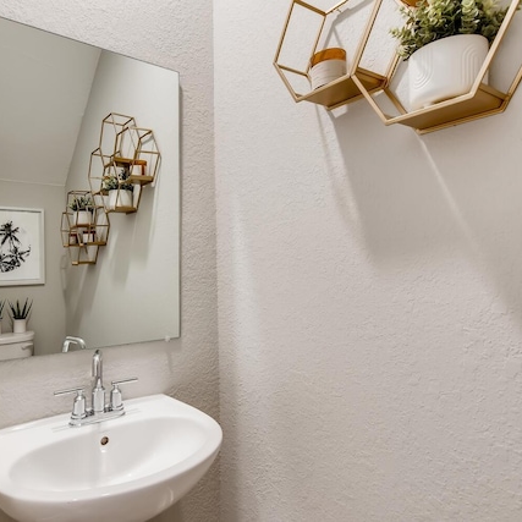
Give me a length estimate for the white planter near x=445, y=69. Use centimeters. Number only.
15.9
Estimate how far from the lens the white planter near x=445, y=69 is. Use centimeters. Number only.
84.1
